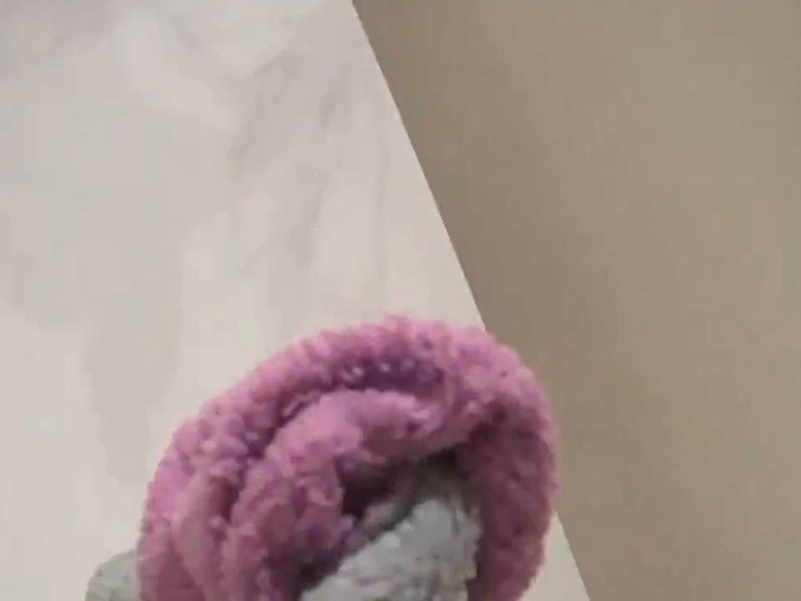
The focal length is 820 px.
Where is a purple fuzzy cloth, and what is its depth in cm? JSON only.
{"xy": [278, 476], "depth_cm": 9.8}
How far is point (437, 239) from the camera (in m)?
0.69
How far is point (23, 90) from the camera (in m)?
0.32
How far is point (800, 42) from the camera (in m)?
0.71
